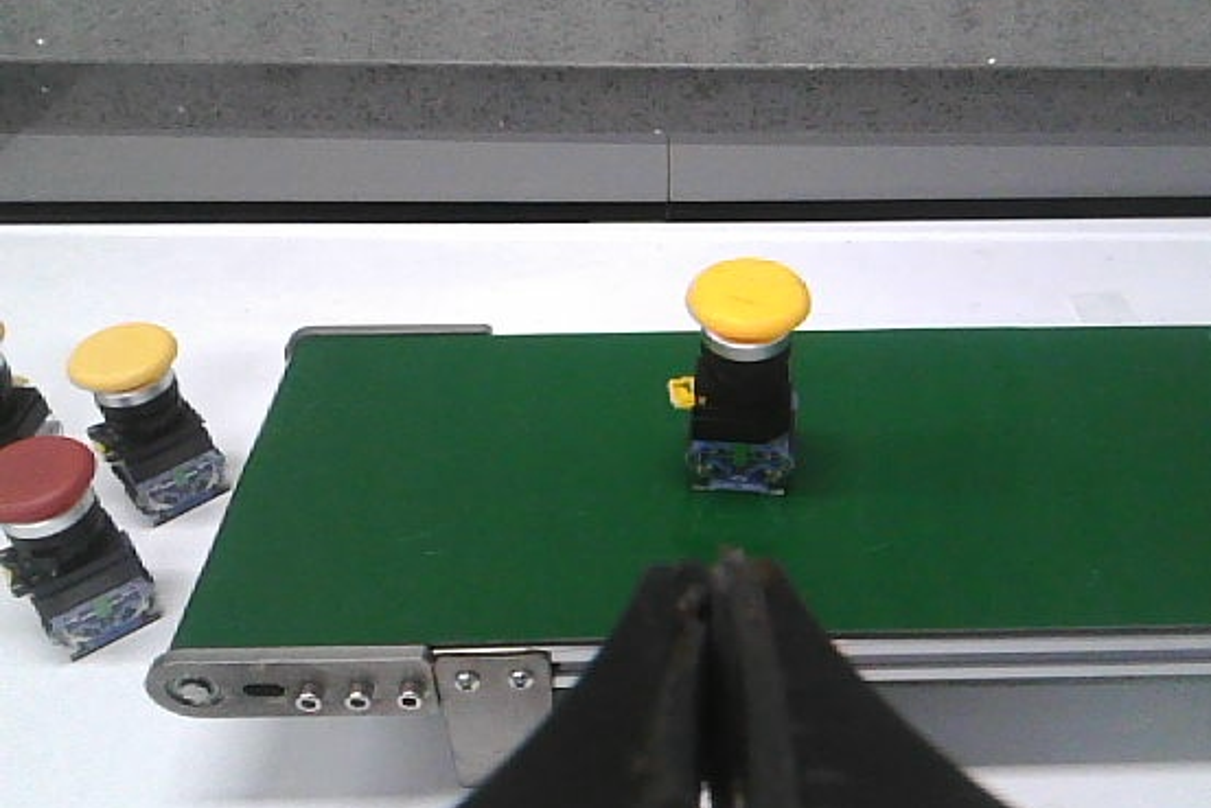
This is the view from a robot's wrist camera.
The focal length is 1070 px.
> Would a robot be mistaken if it reported that the yellow button @ (747,298) appears right of the red button @ (47,469) in the camera image?
no
> Measuring how far the red button @ (47,469) is from the yellow button @ (747,298), with the tape's end hooked on the yellow button @ (747,298), which way does the tape run across the photo: right or left?
left
